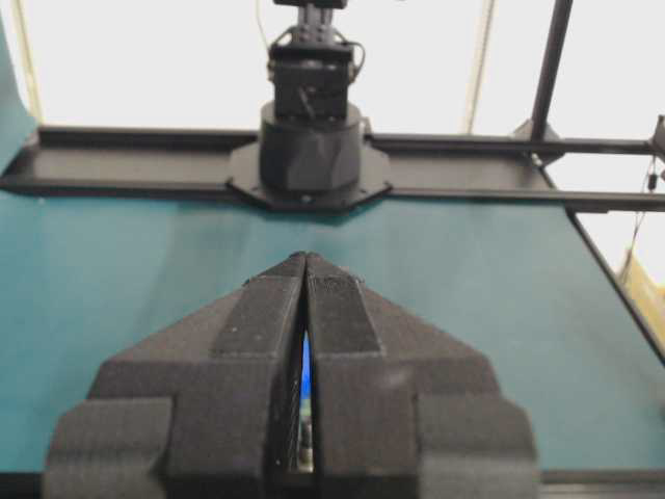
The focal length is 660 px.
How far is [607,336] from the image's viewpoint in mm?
571

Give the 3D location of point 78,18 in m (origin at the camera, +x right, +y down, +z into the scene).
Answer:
(-0.538, -0.505, 1.462)

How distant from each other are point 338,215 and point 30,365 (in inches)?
14.27

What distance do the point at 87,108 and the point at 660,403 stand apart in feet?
4.63

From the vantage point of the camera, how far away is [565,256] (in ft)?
2.24

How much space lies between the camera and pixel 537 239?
71.1cm

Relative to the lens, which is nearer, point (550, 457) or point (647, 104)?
point (550, 457)

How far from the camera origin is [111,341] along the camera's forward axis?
563mm

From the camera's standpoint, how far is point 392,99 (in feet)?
5.36

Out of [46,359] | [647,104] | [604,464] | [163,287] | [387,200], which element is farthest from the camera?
[647,104]

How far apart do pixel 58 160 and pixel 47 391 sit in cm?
46.4

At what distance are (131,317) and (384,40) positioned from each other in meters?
1.16

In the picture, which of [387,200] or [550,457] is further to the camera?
[387,200]

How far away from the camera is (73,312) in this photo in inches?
23.52

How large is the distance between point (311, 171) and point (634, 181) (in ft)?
3.53

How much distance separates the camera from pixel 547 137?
3.186ft

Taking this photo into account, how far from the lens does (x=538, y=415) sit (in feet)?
1.61

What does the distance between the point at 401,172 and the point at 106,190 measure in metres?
0.37

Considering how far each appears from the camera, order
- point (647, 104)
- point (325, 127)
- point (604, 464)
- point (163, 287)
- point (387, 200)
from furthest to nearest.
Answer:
point (647, 104), point (387, 200), point (325, 127), point (163, 287), point (604, 464)

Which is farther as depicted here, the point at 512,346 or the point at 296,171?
the point at 296,171

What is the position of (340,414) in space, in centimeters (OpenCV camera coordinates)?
(0.2, 2.0, 7.8)

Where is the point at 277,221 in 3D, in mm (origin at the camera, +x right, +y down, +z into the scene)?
(-48, -26, 745)

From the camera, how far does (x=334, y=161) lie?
0.73 meters
